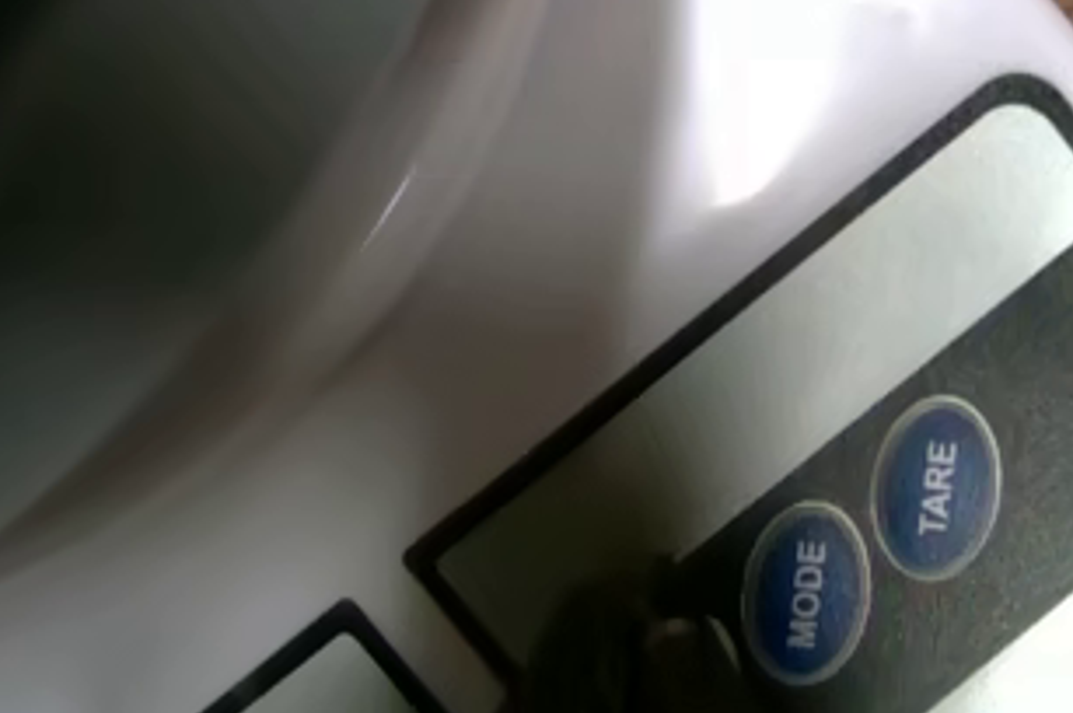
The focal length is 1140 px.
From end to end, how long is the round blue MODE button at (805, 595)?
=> 0.6 in
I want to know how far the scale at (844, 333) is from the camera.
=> 3.8 in
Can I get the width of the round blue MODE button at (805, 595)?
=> 0.4 in
